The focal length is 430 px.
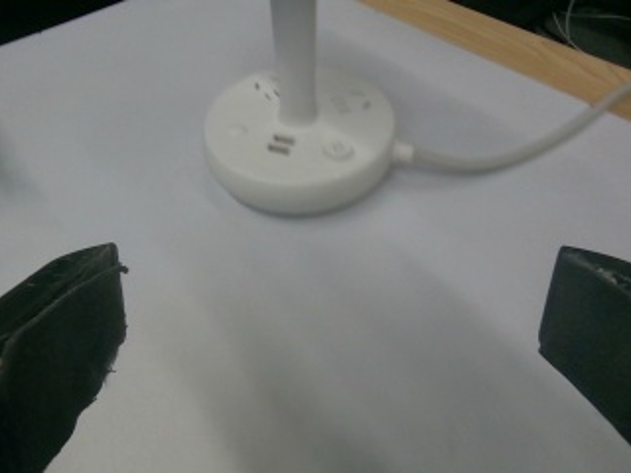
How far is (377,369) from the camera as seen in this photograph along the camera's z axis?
0.194 metres

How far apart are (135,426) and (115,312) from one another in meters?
0.126

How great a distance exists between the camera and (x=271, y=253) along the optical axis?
0.233 m

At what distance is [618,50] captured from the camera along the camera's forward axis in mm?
1460

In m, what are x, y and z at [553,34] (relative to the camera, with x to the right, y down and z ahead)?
(0.773, -0.661, 1.443)

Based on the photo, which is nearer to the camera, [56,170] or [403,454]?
[403,454]

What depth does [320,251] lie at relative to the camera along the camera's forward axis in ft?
0.764

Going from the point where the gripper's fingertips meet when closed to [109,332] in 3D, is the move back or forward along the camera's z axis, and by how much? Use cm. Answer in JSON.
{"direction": "back", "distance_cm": 3.6}

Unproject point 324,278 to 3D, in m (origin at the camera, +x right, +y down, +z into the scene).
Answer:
(0.004, 0.022, 0.223)

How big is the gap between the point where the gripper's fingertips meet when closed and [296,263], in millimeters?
116

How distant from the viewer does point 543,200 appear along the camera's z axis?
0.835 ft

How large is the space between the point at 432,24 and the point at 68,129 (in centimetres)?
33.9

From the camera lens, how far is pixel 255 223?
0.245 m

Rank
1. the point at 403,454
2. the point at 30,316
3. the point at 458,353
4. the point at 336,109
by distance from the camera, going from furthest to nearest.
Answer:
the point at 336,109, the point at 458,353, the point at 403,454, the point at 30,316

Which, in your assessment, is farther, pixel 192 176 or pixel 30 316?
pixel 192 176

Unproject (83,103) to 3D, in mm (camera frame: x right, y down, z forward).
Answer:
(-179, -103, 318)

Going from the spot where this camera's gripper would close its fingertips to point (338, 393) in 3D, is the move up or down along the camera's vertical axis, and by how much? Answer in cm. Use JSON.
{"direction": "down", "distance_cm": 6.2}

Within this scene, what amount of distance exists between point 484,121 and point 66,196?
278 mm

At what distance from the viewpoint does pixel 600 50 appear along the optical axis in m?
1.458

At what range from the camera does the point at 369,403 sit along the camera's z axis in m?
0.185

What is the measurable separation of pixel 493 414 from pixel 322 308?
86 millimetres

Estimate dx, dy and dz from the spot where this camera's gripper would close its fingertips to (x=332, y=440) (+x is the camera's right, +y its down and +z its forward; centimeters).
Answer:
(0.5, 7.7, 6.3)

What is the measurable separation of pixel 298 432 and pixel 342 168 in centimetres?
13.0

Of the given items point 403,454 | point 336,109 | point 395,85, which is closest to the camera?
point 403,454

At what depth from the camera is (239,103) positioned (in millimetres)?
266

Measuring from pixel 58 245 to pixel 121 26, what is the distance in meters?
0.260

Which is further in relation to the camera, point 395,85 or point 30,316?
point 395,85
